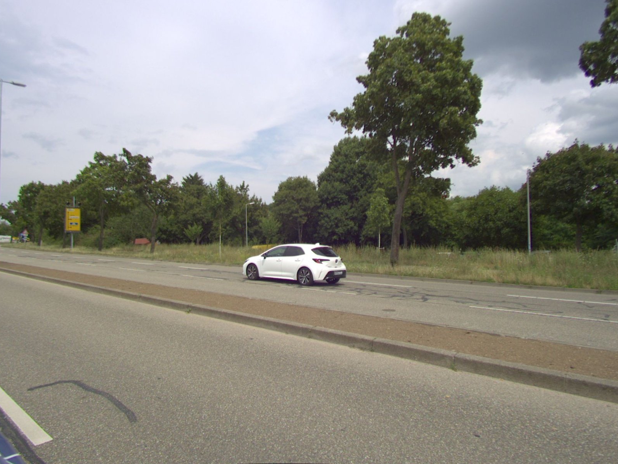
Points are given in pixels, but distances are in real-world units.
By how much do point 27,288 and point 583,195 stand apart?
33.3 m

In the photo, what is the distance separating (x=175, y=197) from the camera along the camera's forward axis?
3358 centimetres

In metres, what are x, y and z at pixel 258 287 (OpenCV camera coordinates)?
(-1.57, 1.67, 12.00)

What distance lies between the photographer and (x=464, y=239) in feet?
134

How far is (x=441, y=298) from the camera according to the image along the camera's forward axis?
10019mm

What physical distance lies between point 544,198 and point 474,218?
5955mm

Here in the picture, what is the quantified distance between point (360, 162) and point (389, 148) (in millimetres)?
25696

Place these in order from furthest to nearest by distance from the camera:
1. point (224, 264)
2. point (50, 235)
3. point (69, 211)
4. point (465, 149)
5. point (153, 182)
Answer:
point (50, 235)
point (69, 211)
point (153, 182)
point (224, 264)
point (465, 149)

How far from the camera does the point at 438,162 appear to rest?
1843cm

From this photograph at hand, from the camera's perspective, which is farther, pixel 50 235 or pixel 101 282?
pixel 50 235

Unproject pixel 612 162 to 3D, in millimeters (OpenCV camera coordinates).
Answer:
(21458, -4796, 28713)

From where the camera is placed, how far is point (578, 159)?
28.0 metres

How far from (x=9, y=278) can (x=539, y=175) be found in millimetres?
33610

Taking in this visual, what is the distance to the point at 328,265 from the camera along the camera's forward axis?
12558 mm

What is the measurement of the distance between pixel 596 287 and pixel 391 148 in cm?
1091

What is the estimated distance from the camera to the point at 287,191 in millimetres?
47097

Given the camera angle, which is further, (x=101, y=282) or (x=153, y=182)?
(x=153, y=182)

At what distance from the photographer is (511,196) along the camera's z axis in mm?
38422

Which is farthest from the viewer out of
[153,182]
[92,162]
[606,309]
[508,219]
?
[92,162]

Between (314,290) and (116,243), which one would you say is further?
(116,243)

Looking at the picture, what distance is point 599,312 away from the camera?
8.29 metres

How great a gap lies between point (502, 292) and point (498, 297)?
5.80 ft

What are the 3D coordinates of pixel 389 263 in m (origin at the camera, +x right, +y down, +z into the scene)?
(3.91, 1.49, 19.20)
